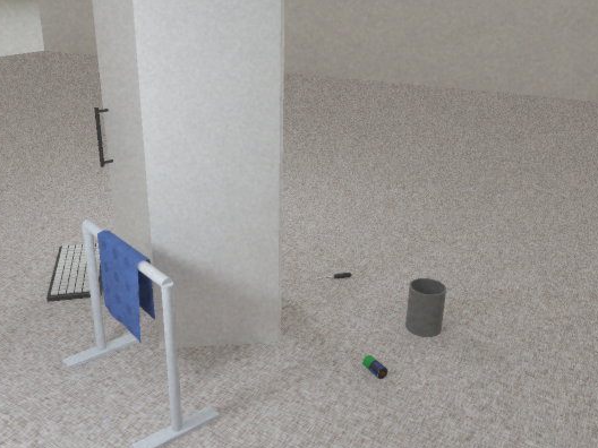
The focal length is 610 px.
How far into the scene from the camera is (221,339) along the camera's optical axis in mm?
1313

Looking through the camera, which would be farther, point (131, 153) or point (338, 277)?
point (338, 277)

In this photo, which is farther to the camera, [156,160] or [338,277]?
[338,277]

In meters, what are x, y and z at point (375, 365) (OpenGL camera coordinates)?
(0.151, -0.283, -1.228)

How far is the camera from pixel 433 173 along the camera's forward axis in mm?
2450

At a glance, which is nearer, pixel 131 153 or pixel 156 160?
pixel 156 160

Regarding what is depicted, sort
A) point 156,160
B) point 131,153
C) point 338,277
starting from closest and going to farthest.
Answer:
1. point 156,160
2. point 131,153
3. point 338,277

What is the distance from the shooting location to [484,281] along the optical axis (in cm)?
162.3

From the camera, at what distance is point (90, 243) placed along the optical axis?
1.168 metres

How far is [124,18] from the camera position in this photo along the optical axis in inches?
52.82

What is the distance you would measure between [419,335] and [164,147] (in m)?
0.694

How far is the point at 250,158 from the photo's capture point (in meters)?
1.166

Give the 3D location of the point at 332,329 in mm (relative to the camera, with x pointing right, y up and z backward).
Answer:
(74, -239, -1387)

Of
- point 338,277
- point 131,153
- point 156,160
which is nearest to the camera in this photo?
point 156,160

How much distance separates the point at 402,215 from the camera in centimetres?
203.3

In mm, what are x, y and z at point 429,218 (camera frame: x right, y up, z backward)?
(424, 17, -2011)

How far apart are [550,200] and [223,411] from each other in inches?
60.42

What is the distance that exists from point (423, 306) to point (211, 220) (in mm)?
501

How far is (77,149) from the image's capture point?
105.73 inches

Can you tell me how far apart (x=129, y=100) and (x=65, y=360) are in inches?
24.05

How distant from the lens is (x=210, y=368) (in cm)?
124.1

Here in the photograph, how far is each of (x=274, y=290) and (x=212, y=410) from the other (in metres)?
0.289

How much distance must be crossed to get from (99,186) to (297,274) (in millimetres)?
1006
